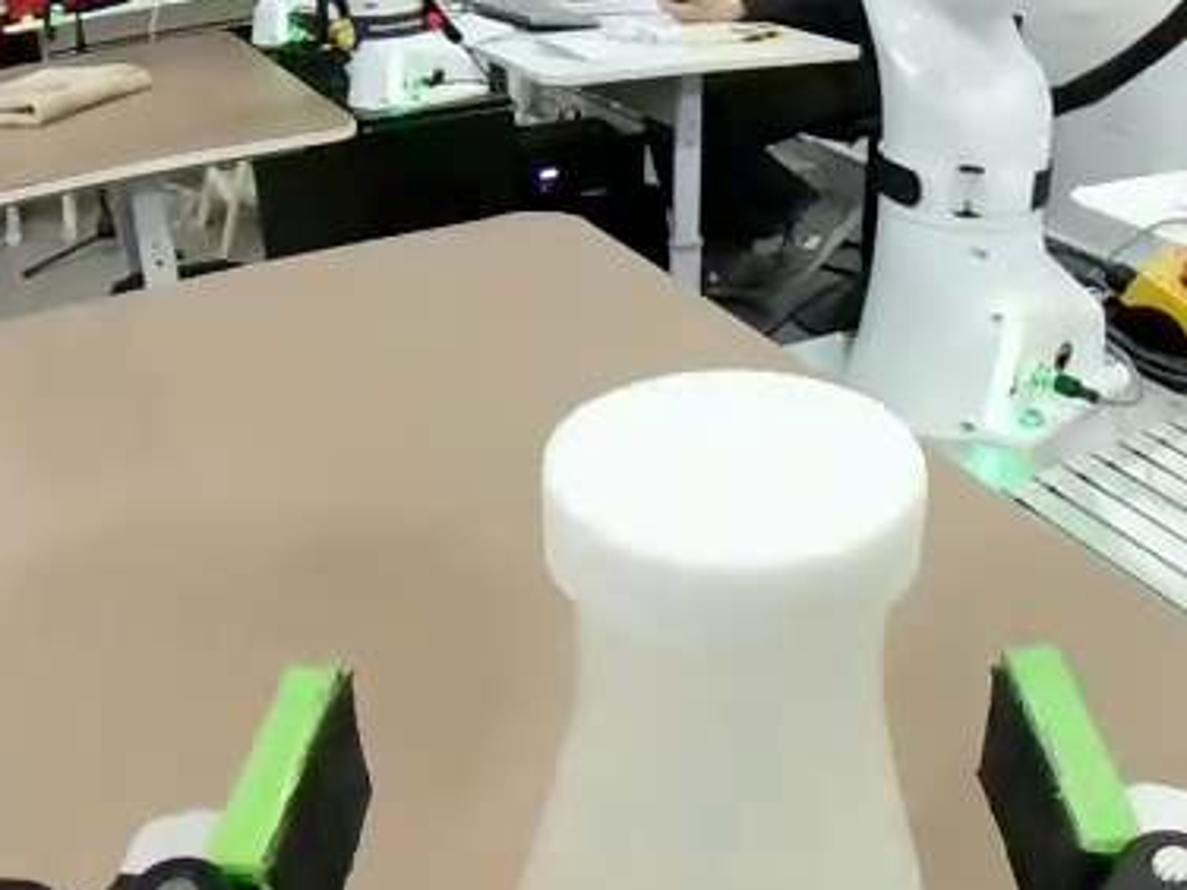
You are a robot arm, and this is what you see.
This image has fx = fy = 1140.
- How wide is the white round cap located at (733, 497), so I know how far to open the claw in meters? Round it.
- about 0.05 metres
